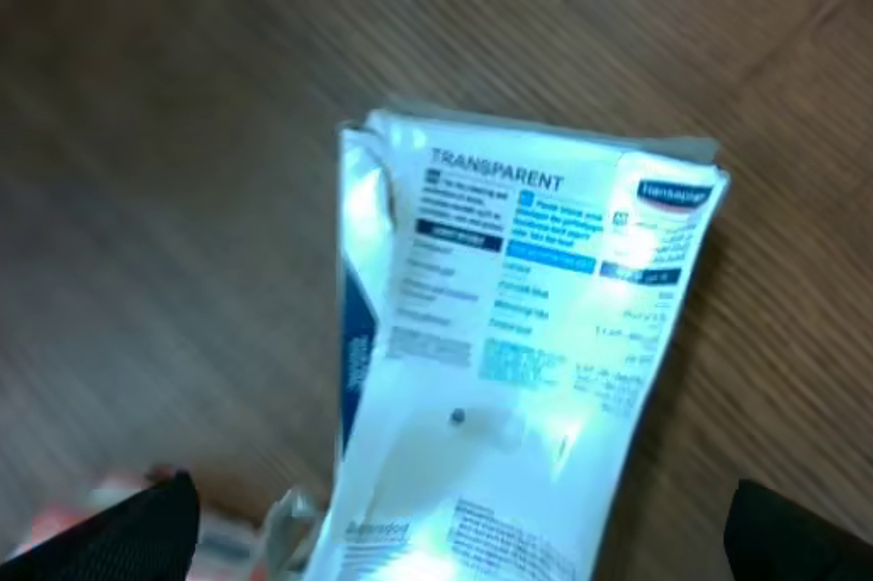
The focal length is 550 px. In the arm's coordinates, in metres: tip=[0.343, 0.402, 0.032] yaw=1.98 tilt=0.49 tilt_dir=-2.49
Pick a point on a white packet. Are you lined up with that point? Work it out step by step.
White packet: at (510, 391)
Spot straight below the gripper: (472, 478)
Error right in the image ≈ 0.008 m
Error up in the image ≈ 0.018 m
Image right, in the arm's axes = (cos(yaw), sin(yaw)) = (cos(1.98), sin(1.98)) = (-0.398, 0.917)
Image up, in the arm's axes = (-sin(yaw), cos(yaw)) = (-0.917, -0.398)
Move = error right · image right + error up · image up = 0.008 · (-0.398, 0.917) + 0.018 · (-0.917, -0.398) = (-0.020, 0.000) m
New position = tip + move = (0.343, 0.402) + (-0.020, 0.000) = (0.323, 0.402) m
Length of the move = √((-0.020)² + 0.000²) = 0.02000 m
Lined up (within 0.02 m)? 0.02000 ≥ 0.02, so no
